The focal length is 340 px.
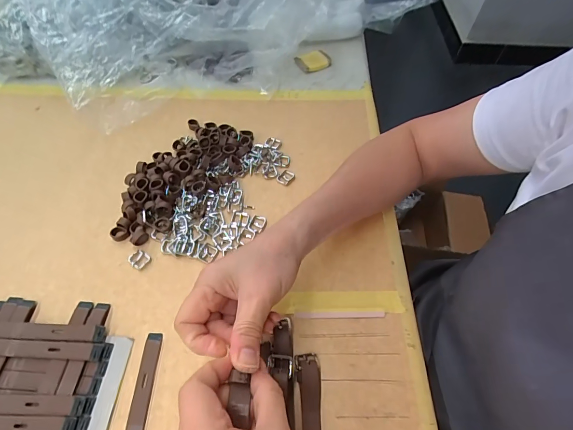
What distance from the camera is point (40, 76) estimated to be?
55.9 centimetres

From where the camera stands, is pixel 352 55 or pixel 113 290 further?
pixel 352 55

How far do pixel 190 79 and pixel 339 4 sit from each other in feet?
0.97

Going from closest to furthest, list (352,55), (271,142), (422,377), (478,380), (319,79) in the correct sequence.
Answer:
(478,380)
(422,377)
(271,142)
(319,79)
(352,55)

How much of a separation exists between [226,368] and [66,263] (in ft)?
0.83

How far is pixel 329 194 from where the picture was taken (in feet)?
1.13

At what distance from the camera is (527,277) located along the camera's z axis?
0.819ft

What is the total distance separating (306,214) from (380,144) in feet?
0.44

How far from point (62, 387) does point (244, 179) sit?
0.965 feet

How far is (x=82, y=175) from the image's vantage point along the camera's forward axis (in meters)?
0.44

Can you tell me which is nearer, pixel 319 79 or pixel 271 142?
pixel 271 142

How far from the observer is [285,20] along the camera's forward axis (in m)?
0.55

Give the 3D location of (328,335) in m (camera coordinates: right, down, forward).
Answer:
(0.042, 0.121, 0.339)

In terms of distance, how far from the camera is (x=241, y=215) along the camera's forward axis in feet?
1.36

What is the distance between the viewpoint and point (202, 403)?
0.21 m

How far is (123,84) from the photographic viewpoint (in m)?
0.55

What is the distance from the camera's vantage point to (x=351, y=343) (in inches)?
13.17

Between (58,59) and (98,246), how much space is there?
0.27 meters

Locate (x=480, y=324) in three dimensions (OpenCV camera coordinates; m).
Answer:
(0.162, 0.092, 0.286)

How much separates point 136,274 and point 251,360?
7.75 inches

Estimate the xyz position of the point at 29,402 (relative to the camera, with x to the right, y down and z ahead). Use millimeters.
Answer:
(-228, 166, 291)

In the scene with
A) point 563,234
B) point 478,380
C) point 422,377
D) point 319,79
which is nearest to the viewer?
point 563,234

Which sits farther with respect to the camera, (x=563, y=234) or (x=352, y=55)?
(x=352, y=55)
